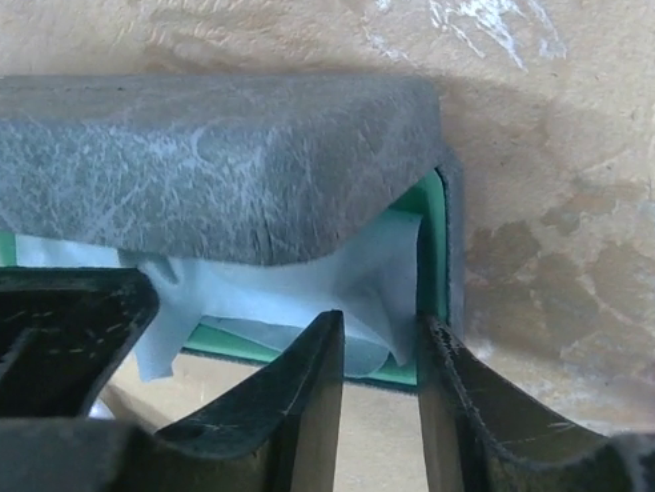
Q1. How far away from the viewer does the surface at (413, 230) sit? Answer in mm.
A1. 138 mm

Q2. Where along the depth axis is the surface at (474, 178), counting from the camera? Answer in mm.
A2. 141 mm

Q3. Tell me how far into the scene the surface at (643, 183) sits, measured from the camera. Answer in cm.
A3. 12.4 cm

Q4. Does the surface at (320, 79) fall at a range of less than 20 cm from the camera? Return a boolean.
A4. True

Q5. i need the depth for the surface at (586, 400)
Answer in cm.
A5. 15.0 cm

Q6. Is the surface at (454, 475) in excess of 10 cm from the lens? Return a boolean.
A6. False

